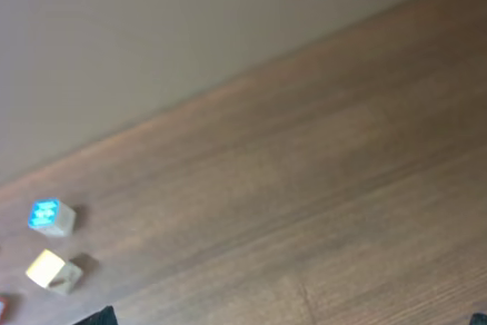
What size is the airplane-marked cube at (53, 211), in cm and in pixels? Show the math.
Real span ≈ 4.2 cm
Endpoints: (48, 235), (57, 199)
Apparent span = √((57 − 48)² + (235 − 199)²) = 37 px
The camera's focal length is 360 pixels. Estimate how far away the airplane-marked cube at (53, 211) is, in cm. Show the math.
Distance = focal length × real span / apparent span = 360 × 4.2 / 37 = 40.9 cm
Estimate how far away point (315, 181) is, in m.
0.39
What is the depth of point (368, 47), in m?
0.47
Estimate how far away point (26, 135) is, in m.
0.44
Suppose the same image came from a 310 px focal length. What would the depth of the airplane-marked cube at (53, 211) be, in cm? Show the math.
Distance = focal length × real span / apparent span = 310 × 4.2 / 37 = 35.2 cm
